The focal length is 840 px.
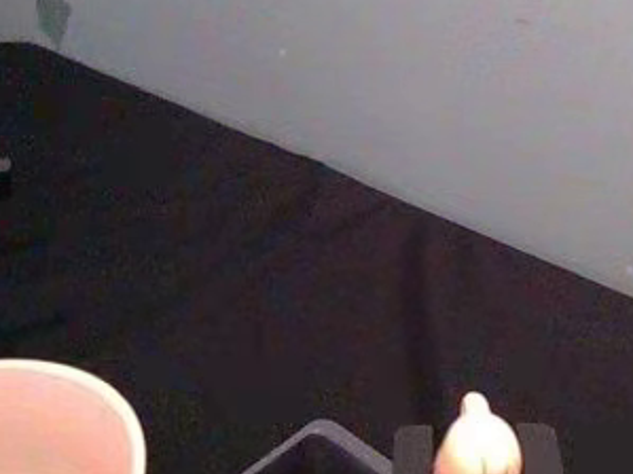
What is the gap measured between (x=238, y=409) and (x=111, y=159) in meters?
0.299

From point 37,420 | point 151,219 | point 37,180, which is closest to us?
point 37,420

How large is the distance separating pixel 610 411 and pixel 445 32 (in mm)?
238

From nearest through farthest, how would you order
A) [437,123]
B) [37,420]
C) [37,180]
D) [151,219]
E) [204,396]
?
[37,420]
[204,396]
[437,123]
[151,219]
[37,180]

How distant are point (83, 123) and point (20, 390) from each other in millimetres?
405

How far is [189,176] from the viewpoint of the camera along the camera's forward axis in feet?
1.991

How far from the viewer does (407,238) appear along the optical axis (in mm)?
516

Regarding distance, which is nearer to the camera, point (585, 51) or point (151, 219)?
point (585, 51)

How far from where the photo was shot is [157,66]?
73.3 cm

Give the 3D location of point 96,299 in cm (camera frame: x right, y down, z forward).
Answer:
(-12.0, 3.4, 48.7)

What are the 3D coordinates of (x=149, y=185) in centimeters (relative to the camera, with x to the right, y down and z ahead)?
(-11.4, -3.7, 59.8)

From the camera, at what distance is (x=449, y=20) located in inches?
18.84

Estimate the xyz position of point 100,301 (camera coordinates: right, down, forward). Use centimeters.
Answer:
(-11.8, 3.5, 48.5)

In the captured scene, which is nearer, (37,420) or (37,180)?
(37,420)

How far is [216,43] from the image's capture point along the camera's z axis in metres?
0.658

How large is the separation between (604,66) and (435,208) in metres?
0.168

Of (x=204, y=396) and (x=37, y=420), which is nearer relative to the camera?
(x=37, y=420)

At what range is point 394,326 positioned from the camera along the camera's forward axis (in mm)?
443

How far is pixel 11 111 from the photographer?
0.734m

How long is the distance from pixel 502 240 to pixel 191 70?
1.034ft

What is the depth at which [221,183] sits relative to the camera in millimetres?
594

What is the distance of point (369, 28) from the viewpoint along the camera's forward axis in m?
0.530

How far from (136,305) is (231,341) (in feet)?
0.220
